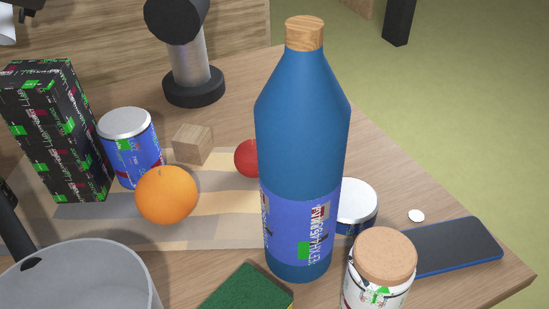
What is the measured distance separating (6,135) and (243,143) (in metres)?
0.456

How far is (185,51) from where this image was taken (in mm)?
697

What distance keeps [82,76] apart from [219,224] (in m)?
0.651

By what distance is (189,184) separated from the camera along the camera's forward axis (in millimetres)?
519

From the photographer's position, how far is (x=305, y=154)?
0.325 meters

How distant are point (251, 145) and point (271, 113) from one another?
26.0 centimetres

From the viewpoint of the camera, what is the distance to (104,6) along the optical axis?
35.08 inches

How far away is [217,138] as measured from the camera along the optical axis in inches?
26.95

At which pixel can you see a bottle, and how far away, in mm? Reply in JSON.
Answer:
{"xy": [300, 154], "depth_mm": 325}

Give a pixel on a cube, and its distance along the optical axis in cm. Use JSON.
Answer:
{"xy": [192, 144], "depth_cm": 60.0}

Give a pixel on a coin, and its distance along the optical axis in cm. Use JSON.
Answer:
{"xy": [416, 216], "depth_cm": 54.1}

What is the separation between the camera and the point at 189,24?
2.122 feet

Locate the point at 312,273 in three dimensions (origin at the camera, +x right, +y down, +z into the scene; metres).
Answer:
(0.045, 0.143, 0.458)

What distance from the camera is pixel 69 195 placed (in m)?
0.567

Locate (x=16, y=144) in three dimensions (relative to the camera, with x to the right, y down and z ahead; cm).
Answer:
(-45.4, -1.7, 68.7)

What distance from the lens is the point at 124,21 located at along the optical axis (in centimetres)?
92.9

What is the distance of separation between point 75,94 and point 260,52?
1.639 ft
